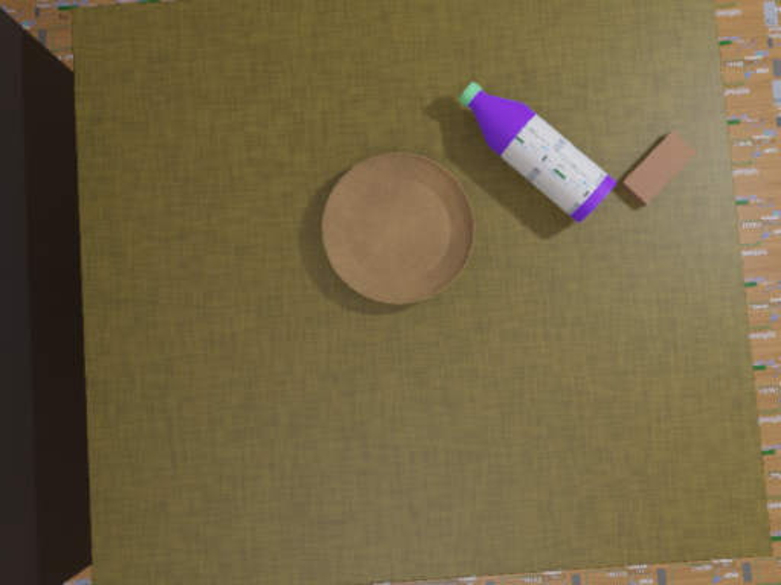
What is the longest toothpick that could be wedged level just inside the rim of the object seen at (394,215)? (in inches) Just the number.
7
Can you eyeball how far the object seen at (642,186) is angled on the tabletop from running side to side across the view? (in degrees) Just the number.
46
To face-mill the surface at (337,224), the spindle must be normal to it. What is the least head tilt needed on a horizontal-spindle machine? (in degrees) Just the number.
60
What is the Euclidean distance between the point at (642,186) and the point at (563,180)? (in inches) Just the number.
5
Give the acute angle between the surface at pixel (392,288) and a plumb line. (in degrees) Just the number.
61
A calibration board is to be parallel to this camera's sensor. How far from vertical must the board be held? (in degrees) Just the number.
85
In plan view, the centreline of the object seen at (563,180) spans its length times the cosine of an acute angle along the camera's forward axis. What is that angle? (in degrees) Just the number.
49
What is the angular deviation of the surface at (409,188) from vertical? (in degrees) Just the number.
89
